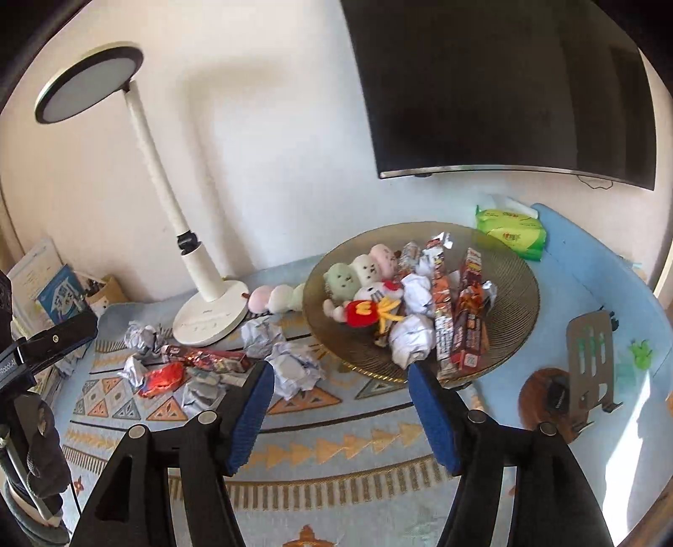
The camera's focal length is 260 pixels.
Taking depth into account, the spot at pixel (292,286) and the spot at pixel (153,468) are 38.7 centimeters apart.
Of the spot at pixel (139,168) and the spot at pixel (510,312), the one with the larger depth is the spot at pixel (139,168).
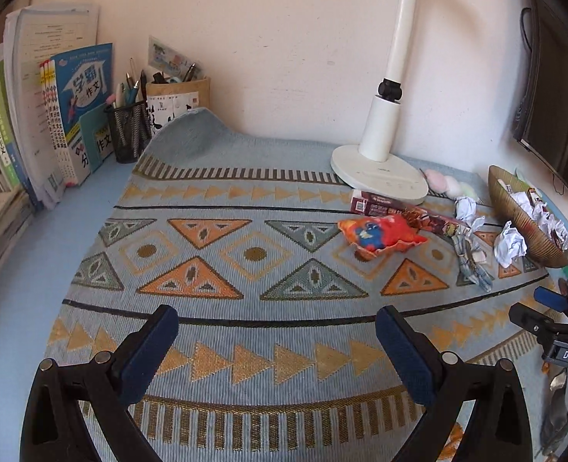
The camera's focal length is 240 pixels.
Taking depth into account, the spot at pixel (375,86) and the spot at pixel (98,188) are 46.5 centimeters apart.
Of the spot at pixel (452,348) and the spot at pixel (98,188), the one with the larger depth is the spot at pixel (98,188).
